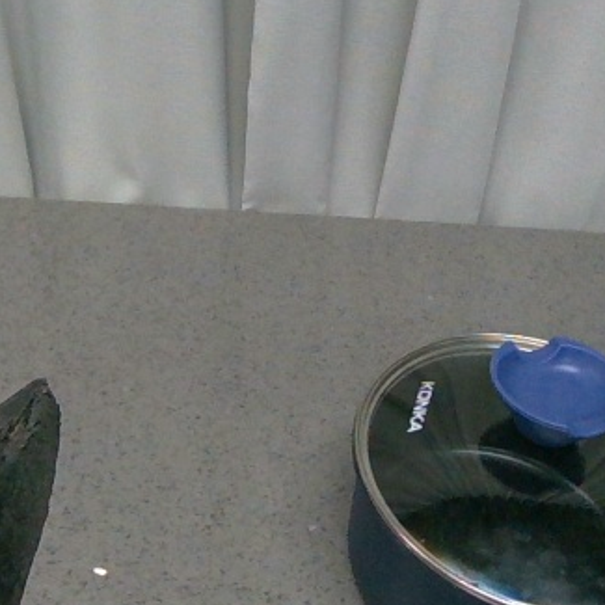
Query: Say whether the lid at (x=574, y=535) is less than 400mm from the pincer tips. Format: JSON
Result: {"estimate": true}
